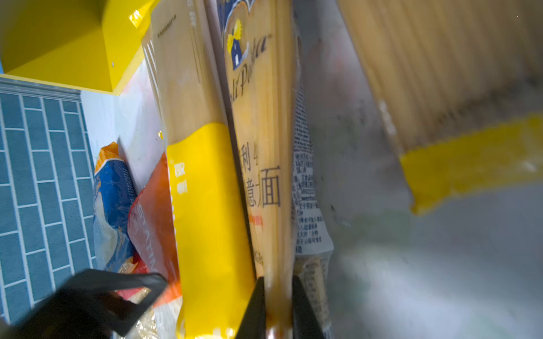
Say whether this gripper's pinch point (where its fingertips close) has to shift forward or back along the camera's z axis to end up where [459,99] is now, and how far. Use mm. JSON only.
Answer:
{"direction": "back", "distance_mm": 35}

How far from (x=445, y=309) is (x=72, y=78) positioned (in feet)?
1.741

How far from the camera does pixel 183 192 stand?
5.30 inches

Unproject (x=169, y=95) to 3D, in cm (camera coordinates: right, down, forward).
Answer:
(-8.3, -5.9, 14.8)

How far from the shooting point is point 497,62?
54 millimetres

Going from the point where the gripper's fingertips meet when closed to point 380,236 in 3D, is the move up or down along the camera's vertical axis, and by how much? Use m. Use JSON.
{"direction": "up", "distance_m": 0.019}

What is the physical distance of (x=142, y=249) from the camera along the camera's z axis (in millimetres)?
239

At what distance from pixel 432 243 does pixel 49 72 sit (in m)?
0.517

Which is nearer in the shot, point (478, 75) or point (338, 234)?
point (478, 75)

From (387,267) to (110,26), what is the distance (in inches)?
19.63

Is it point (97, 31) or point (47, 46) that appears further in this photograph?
point (97, 31)

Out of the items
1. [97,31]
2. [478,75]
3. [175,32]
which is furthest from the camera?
[97,31]

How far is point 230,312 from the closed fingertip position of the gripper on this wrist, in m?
0.029

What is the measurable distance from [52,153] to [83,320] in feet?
2.457

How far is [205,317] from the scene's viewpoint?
10.9cm

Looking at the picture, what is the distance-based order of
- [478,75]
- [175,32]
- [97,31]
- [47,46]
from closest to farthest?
[478,75]
[175,32]
[47,46]
[97,31]

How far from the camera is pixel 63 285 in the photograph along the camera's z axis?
14.0 centimetres

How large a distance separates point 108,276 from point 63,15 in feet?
1.419

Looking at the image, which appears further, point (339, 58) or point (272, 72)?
point (339, 58)

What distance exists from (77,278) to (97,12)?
0.446 metres

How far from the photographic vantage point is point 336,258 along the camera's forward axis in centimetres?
12.7

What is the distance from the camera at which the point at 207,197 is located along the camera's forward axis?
121mm

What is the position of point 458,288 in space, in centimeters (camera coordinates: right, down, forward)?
(8.6, 4.9, 9.0)

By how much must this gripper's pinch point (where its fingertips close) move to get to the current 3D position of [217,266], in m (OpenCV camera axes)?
(-0.033, -0.002, 0.016)

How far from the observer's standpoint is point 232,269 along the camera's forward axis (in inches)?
4.12

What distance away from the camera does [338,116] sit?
116mm

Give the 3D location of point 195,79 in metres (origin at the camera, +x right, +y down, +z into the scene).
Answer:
(-0.056, -0.064, 0.133)
